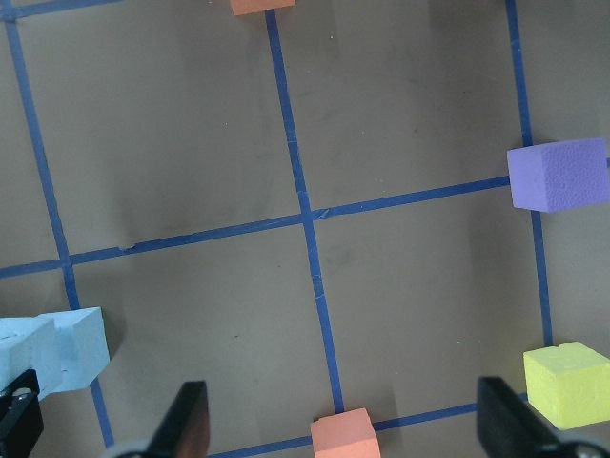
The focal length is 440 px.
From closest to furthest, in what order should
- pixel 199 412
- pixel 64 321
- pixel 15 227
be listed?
1. pixel 199 412
2. pixel 64 321
3. pixel 15 227

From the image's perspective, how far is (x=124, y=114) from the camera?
1.402 feet

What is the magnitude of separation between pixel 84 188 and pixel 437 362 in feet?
1.335

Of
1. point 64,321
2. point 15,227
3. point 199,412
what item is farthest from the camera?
point 15,227

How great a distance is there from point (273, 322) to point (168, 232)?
141 millimetres

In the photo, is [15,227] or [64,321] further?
[15,227]

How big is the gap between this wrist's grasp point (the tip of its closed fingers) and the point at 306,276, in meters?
0.298

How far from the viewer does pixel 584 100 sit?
452 millimetres

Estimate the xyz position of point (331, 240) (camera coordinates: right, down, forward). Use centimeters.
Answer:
(2.1, 1.5, 45.4)

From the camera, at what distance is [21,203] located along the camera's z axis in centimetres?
43.1

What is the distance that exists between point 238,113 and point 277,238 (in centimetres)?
13.0

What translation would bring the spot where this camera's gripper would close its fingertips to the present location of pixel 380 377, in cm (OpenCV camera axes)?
(6.5, 10.3, 31.5)

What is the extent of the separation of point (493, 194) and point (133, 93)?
14.74 inches

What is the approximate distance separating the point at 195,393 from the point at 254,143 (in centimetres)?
33.2

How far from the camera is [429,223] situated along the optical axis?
1.501 feet

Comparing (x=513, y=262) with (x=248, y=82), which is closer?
(x=248, y=82)

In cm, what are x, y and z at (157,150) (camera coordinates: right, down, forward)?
(-15.0, -7.4, 43.3)

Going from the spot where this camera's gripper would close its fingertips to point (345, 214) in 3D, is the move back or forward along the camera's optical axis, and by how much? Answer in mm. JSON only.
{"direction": "forward", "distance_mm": 292}

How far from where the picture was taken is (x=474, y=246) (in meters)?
0.463

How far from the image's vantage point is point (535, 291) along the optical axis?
473 millimetres

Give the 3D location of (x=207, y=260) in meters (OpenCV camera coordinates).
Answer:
(-0.105, 0.035, 0.449)

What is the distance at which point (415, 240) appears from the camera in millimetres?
459

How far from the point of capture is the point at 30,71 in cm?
41.7

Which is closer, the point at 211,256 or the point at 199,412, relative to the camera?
the point at 199,412

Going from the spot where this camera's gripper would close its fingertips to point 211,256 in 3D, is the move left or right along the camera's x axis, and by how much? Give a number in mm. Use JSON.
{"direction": "left", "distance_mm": 112}

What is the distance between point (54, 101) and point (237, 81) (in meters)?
0.176

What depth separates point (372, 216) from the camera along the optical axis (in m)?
0.453
